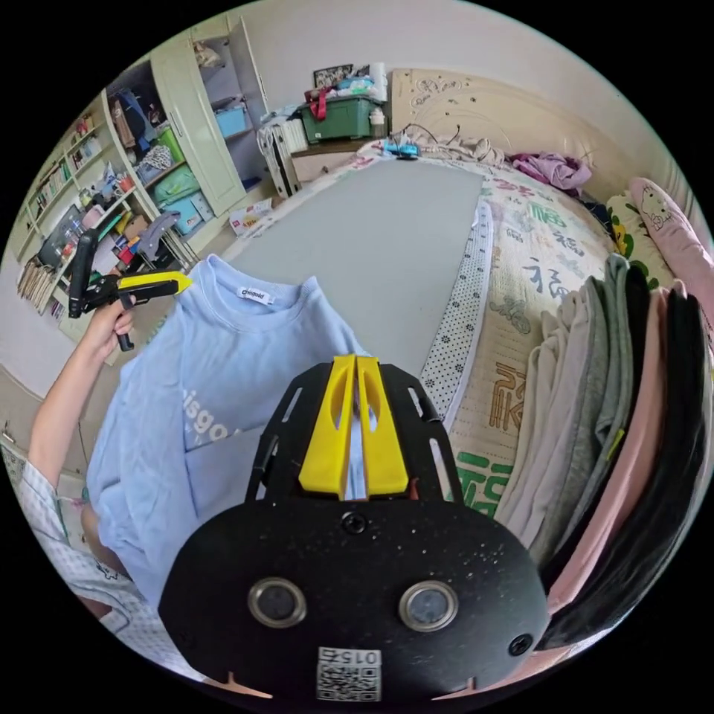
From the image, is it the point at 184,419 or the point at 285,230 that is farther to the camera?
the point at 285,230

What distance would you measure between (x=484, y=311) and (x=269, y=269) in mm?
401

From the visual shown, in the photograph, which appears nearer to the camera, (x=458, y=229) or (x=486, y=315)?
(x=486, y=315)

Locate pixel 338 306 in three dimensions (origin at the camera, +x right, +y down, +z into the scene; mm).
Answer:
(-22, -83, 311)

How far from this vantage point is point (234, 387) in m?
0.26

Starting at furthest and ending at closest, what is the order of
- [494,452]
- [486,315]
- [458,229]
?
[458,229], [486,315], [494,452]

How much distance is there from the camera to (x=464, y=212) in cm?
42.2

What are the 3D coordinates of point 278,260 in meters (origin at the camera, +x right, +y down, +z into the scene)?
(-0.157, -0.210, 0.394)

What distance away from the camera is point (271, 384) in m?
0.26

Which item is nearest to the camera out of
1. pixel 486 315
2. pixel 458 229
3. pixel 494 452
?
pixel 494 452

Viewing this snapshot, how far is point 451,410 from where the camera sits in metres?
0.23

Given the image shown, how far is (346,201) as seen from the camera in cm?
50.2

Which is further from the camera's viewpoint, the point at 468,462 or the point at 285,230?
the point at 285,230

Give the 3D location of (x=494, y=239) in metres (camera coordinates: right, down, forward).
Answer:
(0.318, -0.273, 0.362)

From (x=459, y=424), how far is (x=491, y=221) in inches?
20.87

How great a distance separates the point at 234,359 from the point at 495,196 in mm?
899

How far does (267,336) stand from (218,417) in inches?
5.36

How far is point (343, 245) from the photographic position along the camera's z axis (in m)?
0.39

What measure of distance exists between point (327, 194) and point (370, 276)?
18.41 inches

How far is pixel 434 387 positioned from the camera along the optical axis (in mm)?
242

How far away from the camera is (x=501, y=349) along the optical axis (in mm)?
252

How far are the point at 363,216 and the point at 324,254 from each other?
0.17m

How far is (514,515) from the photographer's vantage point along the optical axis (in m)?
0.14
